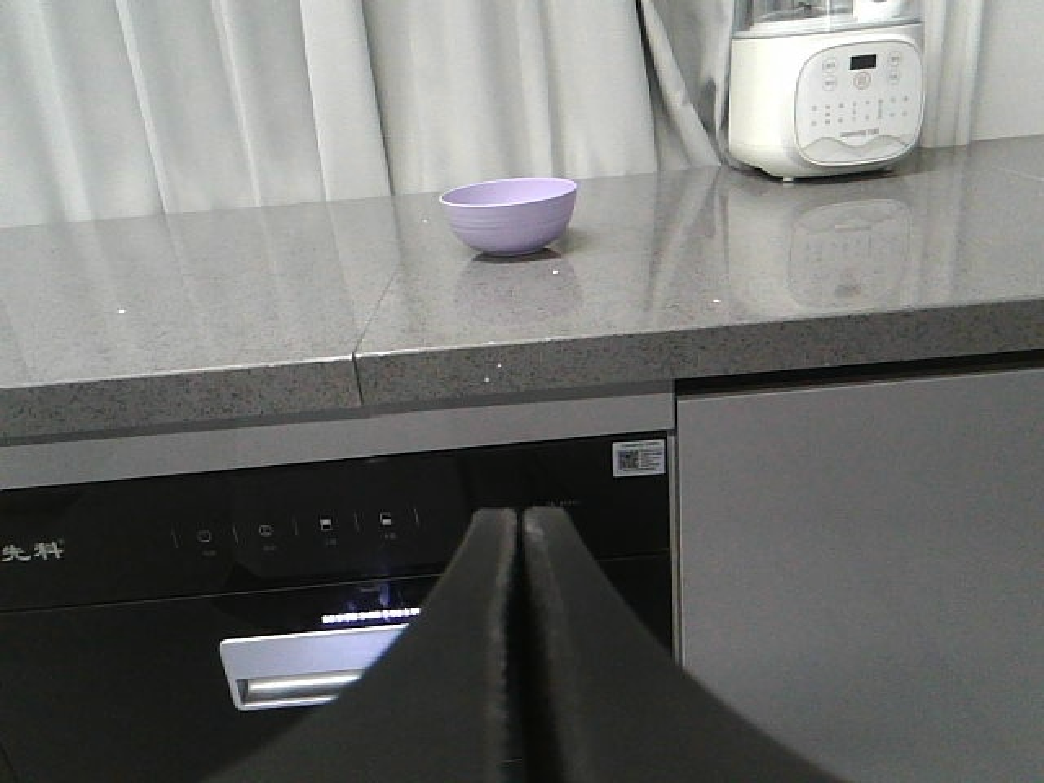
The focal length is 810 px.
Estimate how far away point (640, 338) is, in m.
0.563
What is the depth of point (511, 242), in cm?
74.8
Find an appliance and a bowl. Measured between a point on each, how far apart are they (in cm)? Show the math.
Appliance: at (827, 72), depth ≈ 90.1 cm
Bowl: at (498, 216), depth ≈ 72.8 cm
Gap in the image plane ≈ 40.3 cm
Depth gap = 90.1 − 72.8 = 17.3 cm
Total distance = √(gap in the image plane² + depth gap²) = √(40.3² + 17.3²) = 43.9 cm
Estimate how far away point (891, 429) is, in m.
0.606
